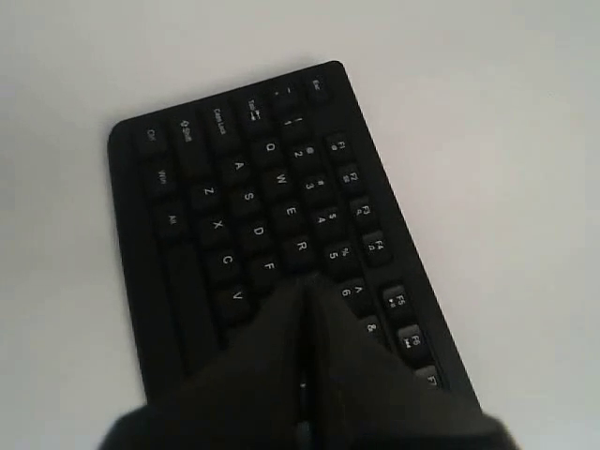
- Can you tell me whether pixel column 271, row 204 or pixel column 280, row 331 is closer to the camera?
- Pixel column 280, row 331.
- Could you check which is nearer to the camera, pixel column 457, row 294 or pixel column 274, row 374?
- Pixel column 274, row 374.
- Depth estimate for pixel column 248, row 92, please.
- 26.0 cm.
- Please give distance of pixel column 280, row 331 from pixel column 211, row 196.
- 16.1 cm.
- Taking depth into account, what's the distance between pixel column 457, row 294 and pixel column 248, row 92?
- 15.8 cm.
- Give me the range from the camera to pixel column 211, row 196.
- 23.9 cm.
